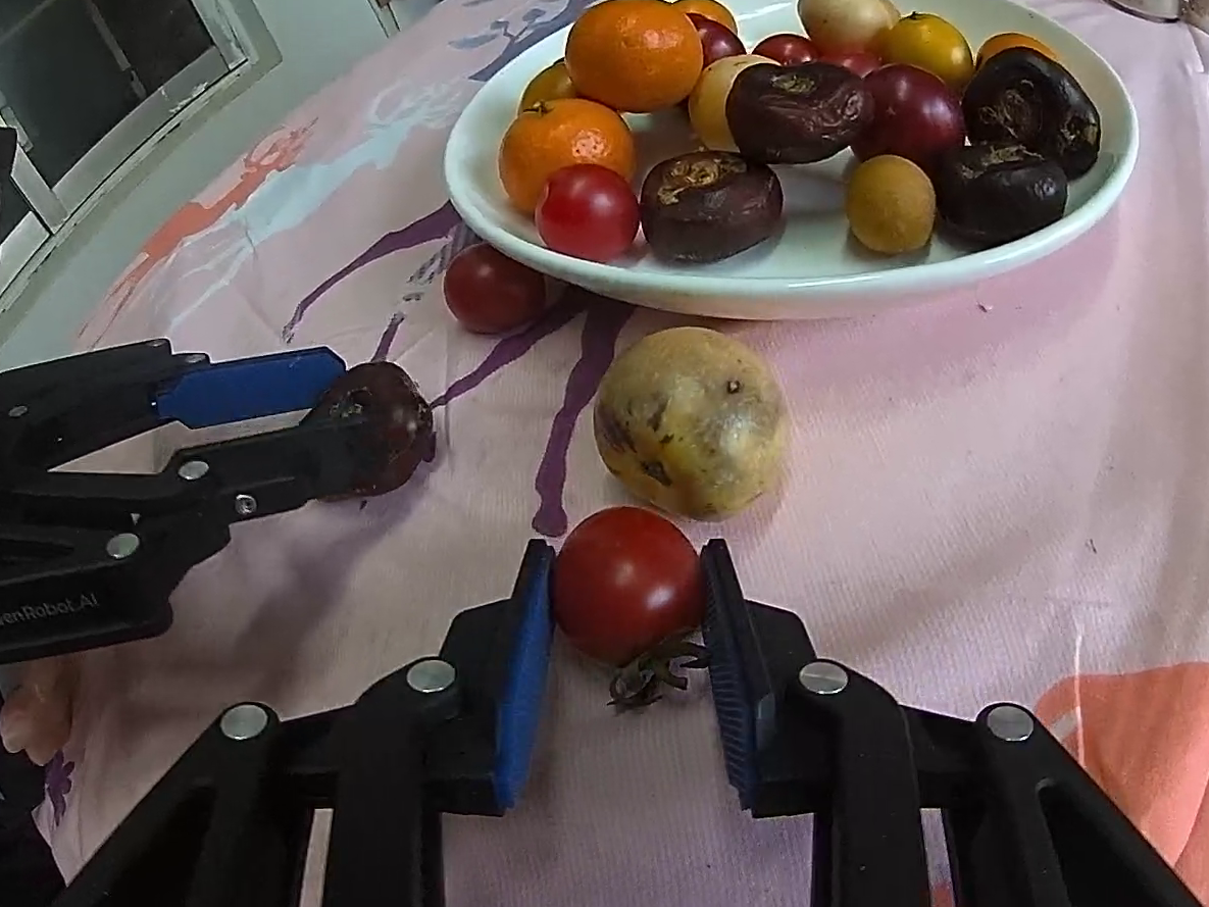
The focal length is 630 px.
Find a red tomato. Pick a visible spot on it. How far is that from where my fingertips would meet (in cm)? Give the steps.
Where the fingertips would meet: pixel (634, 574), depth ≈ 12.9 cm
Red tomato: pixel (627, 587), depth ≈ 10.5 cm
Forward = object depth − fingertip depth = 10.5 − 12.9 = -2.4 cm
Right of the fingertips ≈ -0.1 cm
Down from the fingertips ≈ -0.4 cm
Distance = √(forward² + right² + down²) = √((-2.4)² + (-0.1)² + (-0.4)²) = 2.4 cm
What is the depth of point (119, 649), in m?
0.15
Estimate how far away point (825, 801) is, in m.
0.06
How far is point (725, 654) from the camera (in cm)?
9.1
